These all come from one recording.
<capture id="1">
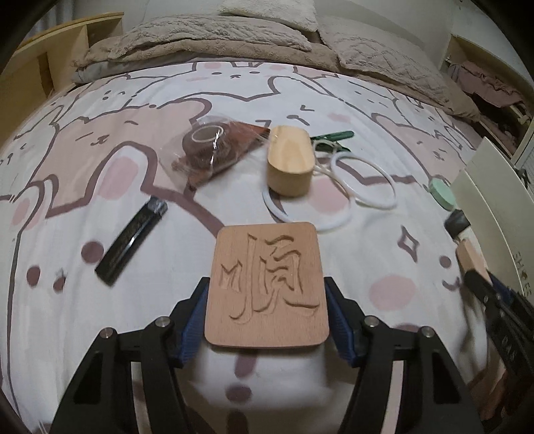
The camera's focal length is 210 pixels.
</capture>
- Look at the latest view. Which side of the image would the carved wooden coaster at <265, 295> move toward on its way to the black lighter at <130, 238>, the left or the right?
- left
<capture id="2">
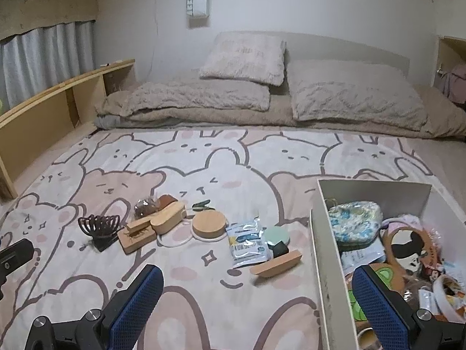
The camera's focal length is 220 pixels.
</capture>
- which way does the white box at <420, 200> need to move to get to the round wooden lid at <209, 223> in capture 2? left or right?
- left
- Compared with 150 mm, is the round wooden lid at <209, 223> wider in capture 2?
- no
